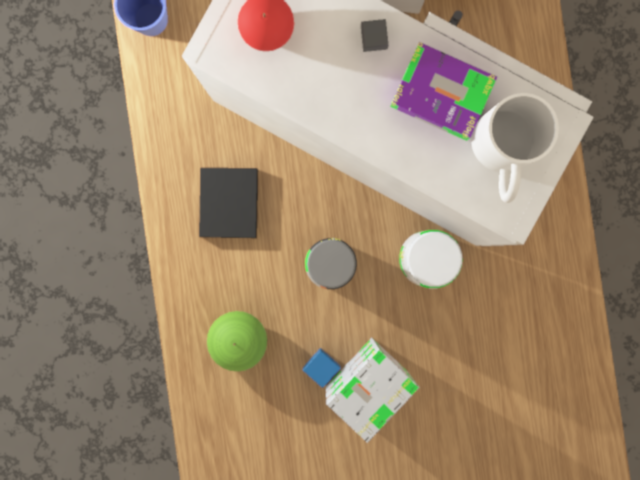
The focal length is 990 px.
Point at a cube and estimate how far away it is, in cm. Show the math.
Position in the image: (321, 367)
Endpoints: (312, 377), (331, 357)
Apparent size = √((331 − 312)² + (377 − 357)²) = 28 px
Physical size ≈ 3.7 cm
Distance = focal length × physical size / apparent size = 990 × 3.7 / 28 = 130.8 cm
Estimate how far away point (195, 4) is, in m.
1.35
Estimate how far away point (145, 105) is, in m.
1.35
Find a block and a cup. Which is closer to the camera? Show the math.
Block: pixel (374, 35), depth ≈ 105.6 cm
Cup: pixel (142, 15), depth ≈ 134.7 cm
Depths: 105.6 < 134.7
Closer: block
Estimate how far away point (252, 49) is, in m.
1.08
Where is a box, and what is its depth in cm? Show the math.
Position in the image: (443, 91)
Endpoints: (404, 74), (482, 108)
Apparent size = √((482 − 404)² + (108 − 74)²) = 85 px
Physical size ≈ 9.0 cm
Distance = focal length × physical size / apparent size = 990 × 9.0 / 85 = 104.8 cm
